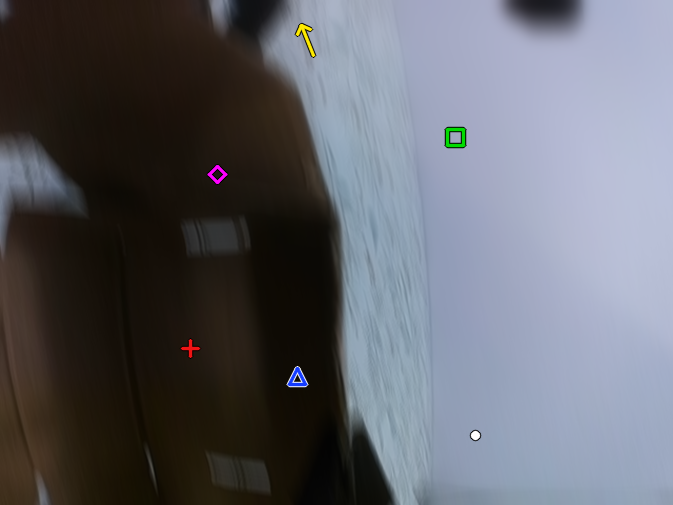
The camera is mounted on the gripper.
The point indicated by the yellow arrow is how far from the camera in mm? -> Along the camera's viewing axis, the point indicated by the yellow arrow is 295 millimetres out.
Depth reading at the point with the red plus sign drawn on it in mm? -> The range from the camera to the point with the red plus sign drawn on it is 145 millimetres.
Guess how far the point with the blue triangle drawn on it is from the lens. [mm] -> The distance from the camera to the point with the blue triangle drawn on it is 130 millimetres.
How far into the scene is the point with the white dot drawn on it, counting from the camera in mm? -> Looking through the camera, the point with the white dot drawn on it is about 592 millimetres away.
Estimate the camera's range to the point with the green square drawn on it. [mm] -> The range from the camera to the point with the green square drawn on it is 562 millimetres.
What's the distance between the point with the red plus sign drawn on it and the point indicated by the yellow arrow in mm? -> Measured point to point, the point with the red plus sign drawn on it and the point indicated by the yellow arrow are 299 millimetres apart.
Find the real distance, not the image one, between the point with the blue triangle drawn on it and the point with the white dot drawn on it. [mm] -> The real-world distance between the point with the blue triangle drawn on it and the point with the white dot drawn on it is approximately 622 millimetres.
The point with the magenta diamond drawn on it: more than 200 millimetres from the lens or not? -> Nope.
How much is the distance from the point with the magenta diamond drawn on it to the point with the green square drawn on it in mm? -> The direct distance between the point with the magenta diamond drawn on it and the point with the green square drawn on it works out to 543 millimetres.
